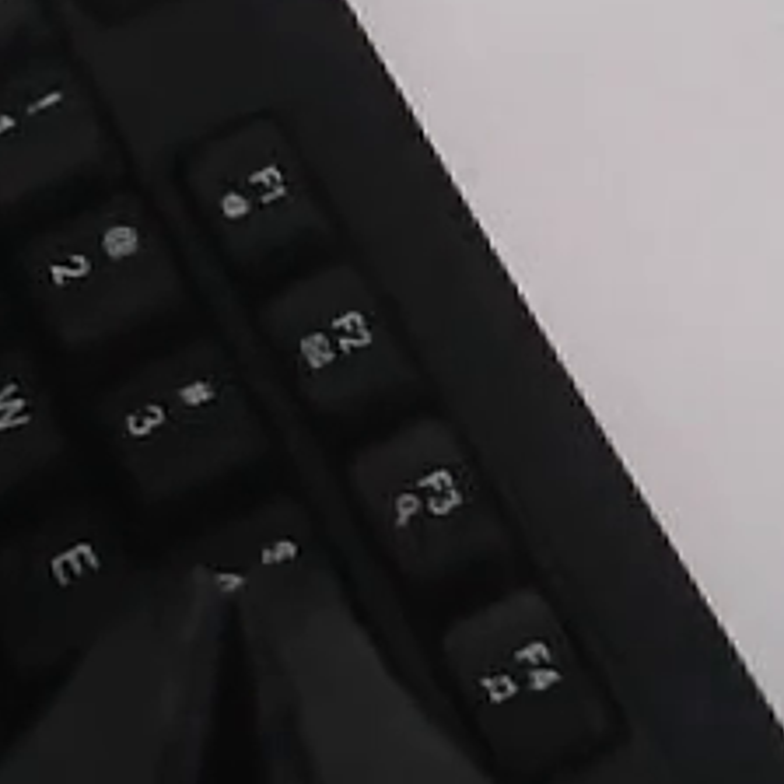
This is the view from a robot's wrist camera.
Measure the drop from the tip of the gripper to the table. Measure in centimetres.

The drop is 7.4cm.

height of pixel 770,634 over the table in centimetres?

Its height is 0.0cm.

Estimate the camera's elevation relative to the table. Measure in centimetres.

The camera is at 19.8cm.

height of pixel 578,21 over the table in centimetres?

It's 0.0cm up.

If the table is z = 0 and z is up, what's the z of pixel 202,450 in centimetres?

Its height is 1.8cm.

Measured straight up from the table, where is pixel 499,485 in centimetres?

It's 1.6cm up.

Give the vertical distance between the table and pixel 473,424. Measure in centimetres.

Its height is 1.6cm.

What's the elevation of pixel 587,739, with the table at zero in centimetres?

Its height is 1.8cm.

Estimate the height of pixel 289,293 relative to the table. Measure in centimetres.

It's 1.8cm up.

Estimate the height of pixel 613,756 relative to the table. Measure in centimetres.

It's 1.6cm up.

